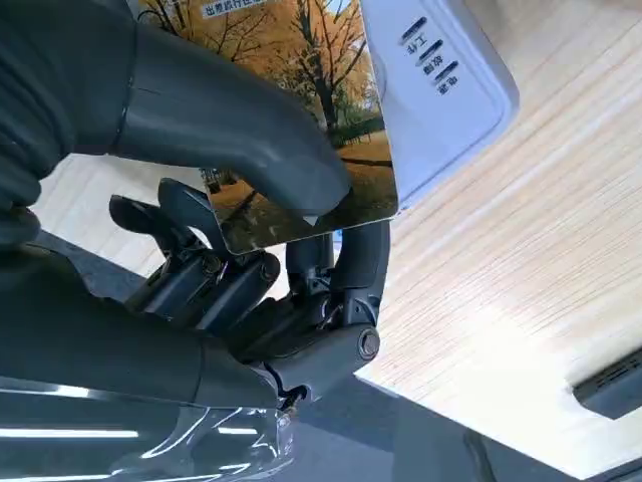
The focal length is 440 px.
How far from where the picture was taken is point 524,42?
142 mm

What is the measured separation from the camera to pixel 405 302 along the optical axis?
0.223 m

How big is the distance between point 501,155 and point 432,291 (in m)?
0.079

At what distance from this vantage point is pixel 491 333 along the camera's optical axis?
0.251 m

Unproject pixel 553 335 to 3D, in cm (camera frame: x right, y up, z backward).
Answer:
(14.4, -5.9, -26.0)

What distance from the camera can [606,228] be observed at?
0.662 feet

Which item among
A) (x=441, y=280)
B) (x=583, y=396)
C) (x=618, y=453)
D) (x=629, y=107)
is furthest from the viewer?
(x=618, y=453)

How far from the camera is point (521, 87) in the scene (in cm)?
15.3

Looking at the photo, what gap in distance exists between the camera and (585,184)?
0.183 m

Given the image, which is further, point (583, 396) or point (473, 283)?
point (583, 396)

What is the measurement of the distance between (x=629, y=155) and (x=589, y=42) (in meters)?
0.059

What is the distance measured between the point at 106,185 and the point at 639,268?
263 mm

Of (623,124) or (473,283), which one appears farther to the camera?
(473,283)

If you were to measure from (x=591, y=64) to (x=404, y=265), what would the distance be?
108 millimetres

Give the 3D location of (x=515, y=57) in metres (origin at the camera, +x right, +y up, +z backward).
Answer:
(0.066, 0.063, -0.145)

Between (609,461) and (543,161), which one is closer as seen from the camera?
(543,161)

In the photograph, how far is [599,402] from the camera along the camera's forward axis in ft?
0.968

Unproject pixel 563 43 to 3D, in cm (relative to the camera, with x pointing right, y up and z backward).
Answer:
(8.2, 6.7, -14.3)

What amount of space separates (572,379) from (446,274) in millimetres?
169

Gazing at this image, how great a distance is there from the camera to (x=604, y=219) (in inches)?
7.77

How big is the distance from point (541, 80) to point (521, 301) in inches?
4.98

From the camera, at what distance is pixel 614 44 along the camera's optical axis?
0.144 meters

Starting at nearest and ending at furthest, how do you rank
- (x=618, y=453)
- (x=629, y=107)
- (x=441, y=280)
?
(x=629, y=107)
(x=441, y=280)
(x=618, y=453)
